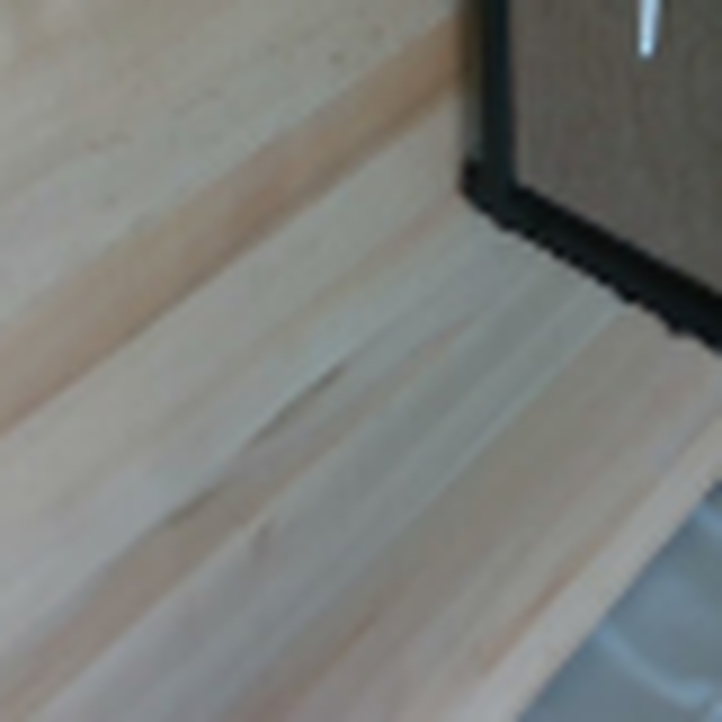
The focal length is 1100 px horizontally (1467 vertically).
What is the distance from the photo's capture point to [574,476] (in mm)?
772

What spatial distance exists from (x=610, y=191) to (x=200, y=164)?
20.3cm

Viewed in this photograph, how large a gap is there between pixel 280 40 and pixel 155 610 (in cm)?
21.8

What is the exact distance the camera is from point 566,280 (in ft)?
2.313

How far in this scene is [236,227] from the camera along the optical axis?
0.520 metres

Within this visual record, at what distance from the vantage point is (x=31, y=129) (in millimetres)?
439

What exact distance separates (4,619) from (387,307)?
9.17 inches

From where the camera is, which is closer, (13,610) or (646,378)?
(13,610)

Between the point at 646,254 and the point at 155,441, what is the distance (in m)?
0.250

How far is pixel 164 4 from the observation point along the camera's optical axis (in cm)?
46.5

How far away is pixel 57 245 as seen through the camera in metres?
0.460

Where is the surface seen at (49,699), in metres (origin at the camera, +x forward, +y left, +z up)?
(0.518, 0.146, -0.119)

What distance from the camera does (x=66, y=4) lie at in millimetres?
436

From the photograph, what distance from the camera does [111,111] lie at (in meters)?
0.461

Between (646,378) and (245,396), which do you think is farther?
(646,378)

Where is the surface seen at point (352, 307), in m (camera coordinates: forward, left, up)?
(0.584, 0.005, 0.021)

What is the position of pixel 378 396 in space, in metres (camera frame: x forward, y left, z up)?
(0.615, -0.010, -0.015)

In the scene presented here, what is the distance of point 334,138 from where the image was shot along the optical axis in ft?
1.791

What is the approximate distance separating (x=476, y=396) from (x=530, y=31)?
0.188m

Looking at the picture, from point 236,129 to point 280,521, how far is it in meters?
0.167

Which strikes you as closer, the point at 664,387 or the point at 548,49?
the point at 548,49
